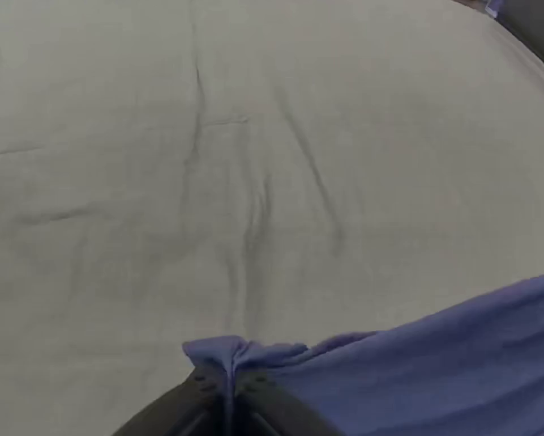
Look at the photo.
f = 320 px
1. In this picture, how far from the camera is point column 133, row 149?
It's 282 millimeters away.
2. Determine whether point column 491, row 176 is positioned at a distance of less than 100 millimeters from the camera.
no
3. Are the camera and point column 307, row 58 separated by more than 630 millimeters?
no
